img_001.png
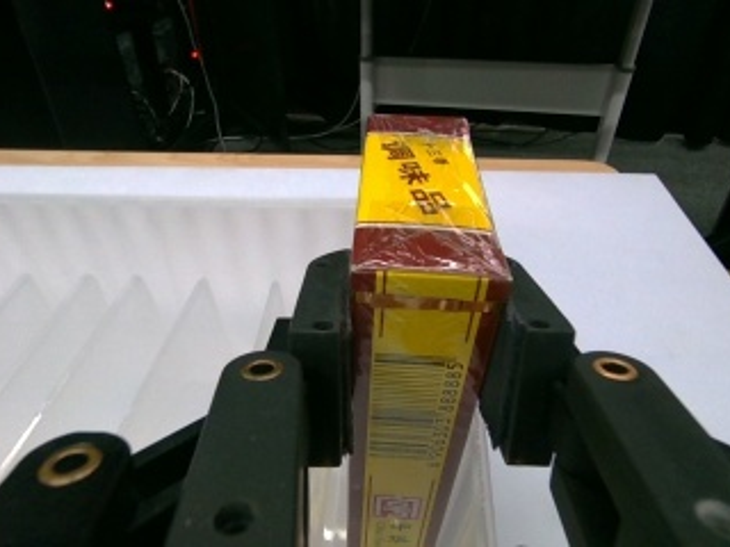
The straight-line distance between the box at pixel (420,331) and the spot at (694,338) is 0.223m.
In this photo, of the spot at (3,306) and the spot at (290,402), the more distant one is the spot at (3,306).
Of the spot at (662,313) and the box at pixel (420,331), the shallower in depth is the box at pixel (420,331).
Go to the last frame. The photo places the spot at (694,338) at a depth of 0.244m.
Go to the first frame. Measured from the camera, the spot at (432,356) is 0.087m away.
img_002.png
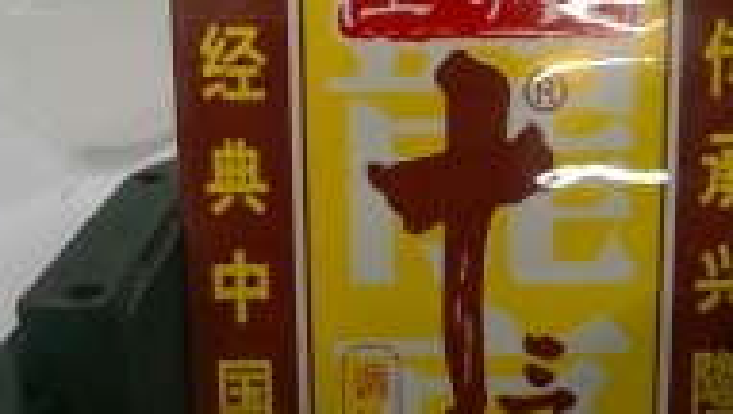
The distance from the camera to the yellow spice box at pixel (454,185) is 0.082m.
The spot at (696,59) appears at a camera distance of 0.080m.
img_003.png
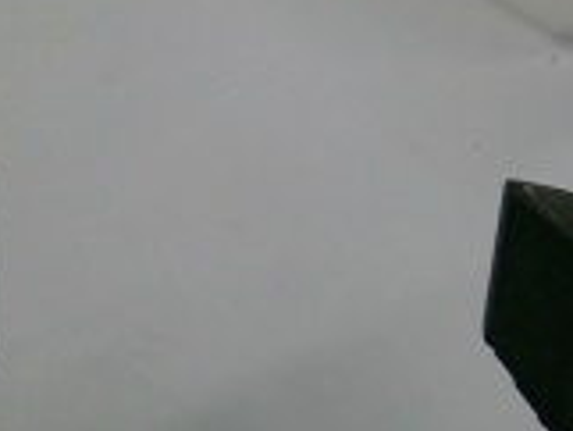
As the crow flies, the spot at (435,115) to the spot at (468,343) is 0.099m.
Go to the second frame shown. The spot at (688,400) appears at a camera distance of 0.087m.
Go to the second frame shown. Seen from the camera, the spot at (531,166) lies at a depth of 0.081m.
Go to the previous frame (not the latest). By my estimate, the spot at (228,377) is 0.087m from the camera.
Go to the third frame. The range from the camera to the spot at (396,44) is 0.336m.
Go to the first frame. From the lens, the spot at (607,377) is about 0.068m away.
